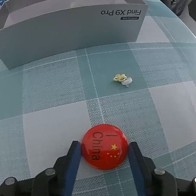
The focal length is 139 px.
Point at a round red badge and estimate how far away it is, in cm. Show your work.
Pixel: (104, 146)
Edges: (104, 124), (104, 170)
Size in pixels = 170 - 124 = 46 px
Real size ≈ 4.2 cm
Depth = focal length * real size / size in pixels = 139 * 4.2 / 46 = 12.7 cm
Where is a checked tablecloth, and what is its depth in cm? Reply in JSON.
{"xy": [50, 102], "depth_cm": 13.8}
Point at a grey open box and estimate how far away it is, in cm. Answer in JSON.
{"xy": [68, 33], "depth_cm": 13.2}
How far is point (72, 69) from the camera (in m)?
0.152
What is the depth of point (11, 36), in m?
0.104
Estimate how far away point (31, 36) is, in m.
0.117
